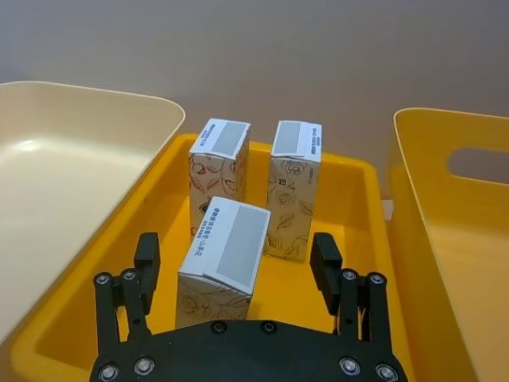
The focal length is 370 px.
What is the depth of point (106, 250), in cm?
22.2
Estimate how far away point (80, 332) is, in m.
0.203
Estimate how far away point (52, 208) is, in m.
0.362
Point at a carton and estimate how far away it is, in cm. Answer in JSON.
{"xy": [219, 269], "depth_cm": 16.8}
